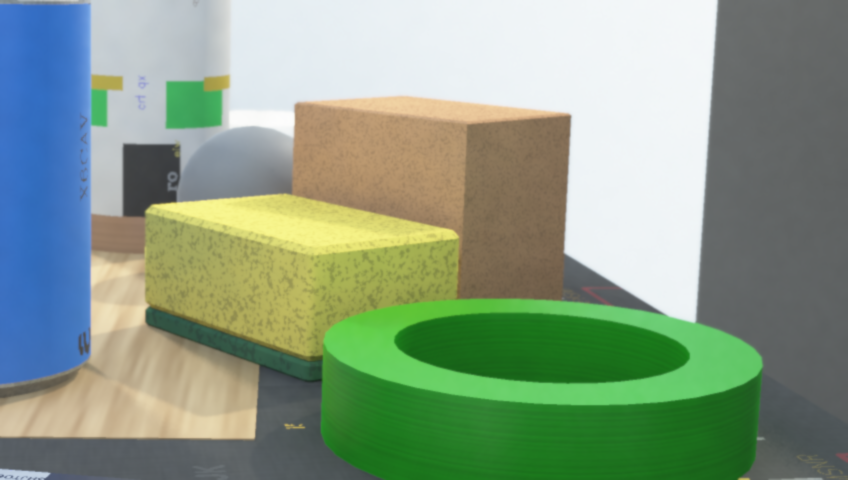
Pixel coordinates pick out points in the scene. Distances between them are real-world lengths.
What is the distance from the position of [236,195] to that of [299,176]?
0.039 metres

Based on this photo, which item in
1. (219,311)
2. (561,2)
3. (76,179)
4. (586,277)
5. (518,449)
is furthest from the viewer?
(561,2)

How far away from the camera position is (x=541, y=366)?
44.5 centimetres

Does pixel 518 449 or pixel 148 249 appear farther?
pixel 148 249

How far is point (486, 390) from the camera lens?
0.360 metres

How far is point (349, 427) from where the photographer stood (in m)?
0.379

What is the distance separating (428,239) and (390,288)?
0.065ft

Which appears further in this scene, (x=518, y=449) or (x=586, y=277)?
(x=586, y=277)

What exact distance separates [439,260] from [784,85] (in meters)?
0.363

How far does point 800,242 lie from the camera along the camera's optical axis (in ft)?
2.510

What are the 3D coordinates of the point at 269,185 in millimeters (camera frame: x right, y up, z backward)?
(-56, 20, -571)

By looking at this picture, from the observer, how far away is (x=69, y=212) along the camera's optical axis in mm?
428

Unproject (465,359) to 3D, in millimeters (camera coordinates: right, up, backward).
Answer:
(12, -33, -440)

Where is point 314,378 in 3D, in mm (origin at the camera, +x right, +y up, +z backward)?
(-31, -40, -449)

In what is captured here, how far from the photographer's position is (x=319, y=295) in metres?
0.446

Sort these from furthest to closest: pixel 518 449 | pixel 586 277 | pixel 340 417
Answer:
pixel 586 277 → pixel 340 417 → pixel 518 449

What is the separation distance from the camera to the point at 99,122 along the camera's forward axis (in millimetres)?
628

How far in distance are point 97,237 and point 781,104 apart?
0.351 metres

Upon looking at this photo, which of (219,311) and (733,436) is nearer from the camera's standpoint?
(733,436)

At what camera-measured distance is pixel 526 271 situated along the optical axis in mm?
527

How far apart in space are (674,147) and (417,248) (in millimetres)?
2962

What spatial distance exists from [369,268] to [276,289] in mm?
28

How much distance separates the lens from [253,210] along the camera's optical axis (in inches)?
19.85
